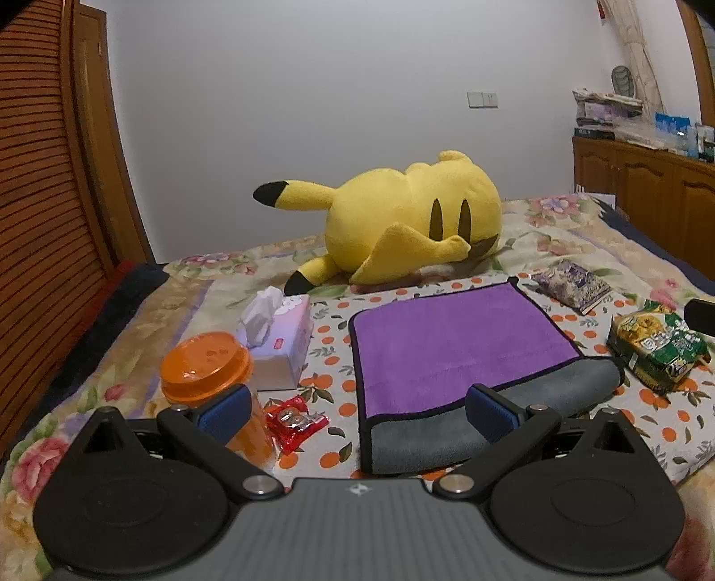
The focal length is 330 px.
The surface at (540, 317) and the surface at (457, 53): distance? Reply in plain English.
Taking depth into account, the surface at (540, 317) and the surface at (457, 53) are 1.598 meters apart.
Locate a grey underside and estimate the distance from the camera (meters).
(447, 429), 0.300 meters
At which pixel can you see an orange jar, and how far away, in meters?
(209, 375), 0.223 meters
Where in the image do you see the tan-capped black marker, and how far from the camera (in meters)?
I don't see a tan-capped black marker.
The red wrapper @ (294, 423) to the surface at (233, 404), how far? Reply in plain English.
The real-world distance between the red wrapper @ (294, 423) and the surface at (233, 404) is approximately 0.227 meters.
